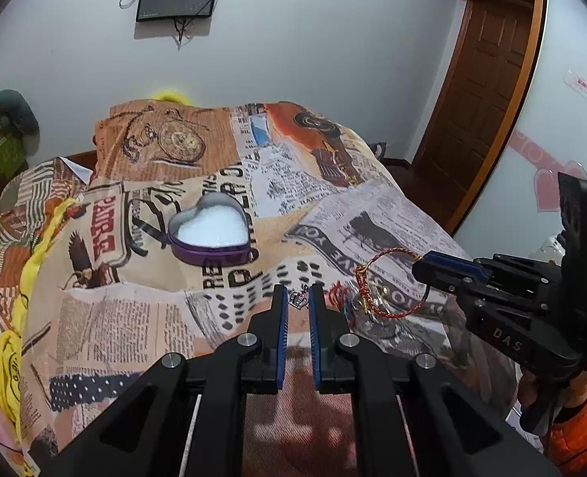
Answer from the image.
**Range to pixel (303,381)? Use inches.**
About 6.1 inches.

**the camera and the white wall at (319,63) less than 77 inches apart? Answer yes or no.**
Yes.

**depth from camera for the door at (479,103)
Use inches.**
About 50.2 inches.

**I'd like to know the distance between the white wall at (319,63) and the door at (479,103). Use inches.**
About 50.1 inches.

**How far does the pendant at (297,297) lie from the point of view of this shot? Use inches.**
About 8.6 inches.

